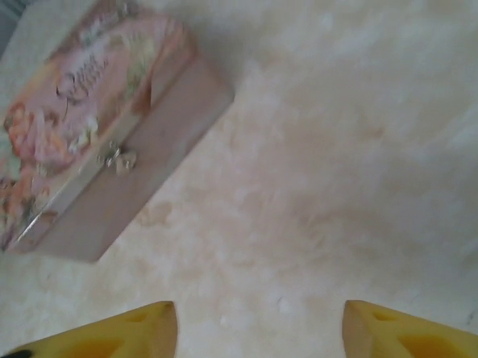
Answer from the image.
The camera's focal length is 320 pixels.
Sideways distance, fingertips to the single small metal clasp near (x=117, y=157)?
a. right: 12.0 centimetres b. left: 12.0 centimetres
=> b
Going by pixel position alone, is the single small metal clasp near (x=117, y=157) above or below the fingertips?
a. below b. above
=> b
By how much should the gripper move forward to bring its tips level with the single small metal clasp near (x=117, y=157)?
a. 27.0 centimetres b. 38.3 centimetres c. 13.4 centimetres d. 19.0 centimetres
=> d
